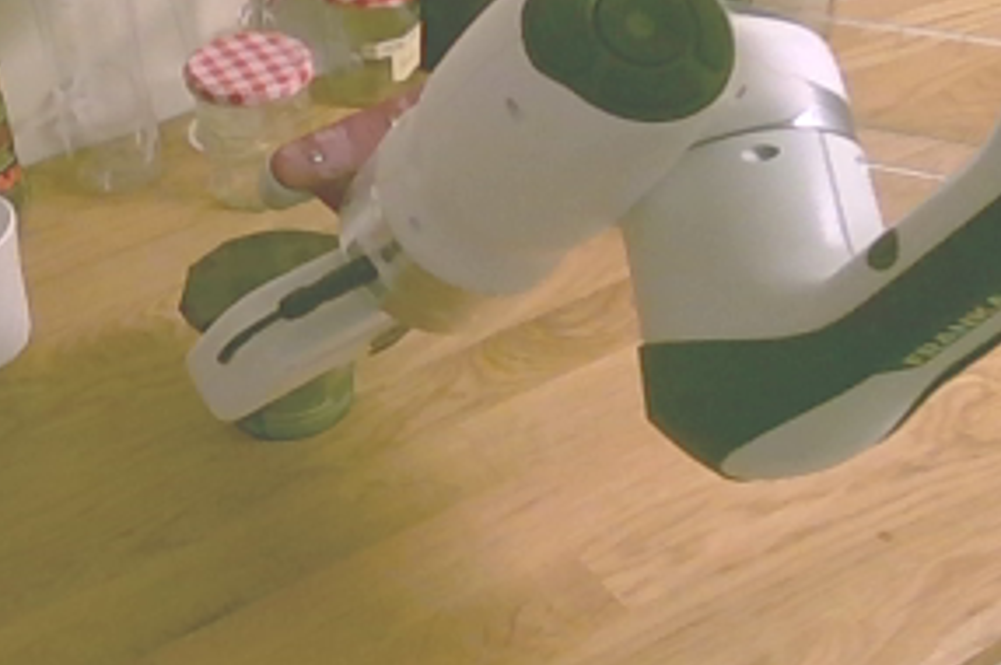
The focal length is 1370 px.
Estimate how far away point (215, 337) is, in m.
0.575
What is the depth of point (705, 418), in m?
0.423
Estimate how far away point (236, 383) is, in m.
0.574
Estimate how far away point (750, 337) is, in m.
0.399
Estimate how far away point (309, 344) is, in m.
0.556
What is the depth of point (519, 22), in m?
0.452
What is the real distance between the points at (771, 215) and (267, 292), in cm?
20.0
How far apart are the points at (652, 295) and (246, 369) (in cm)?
17.9
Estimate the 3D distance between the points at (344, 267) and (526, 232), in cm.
9.0
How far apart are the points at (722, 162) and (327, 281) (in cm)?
16.3
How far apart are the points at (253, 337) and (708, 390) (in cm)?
19.8
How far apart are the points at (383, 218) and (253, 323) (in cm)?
6.6
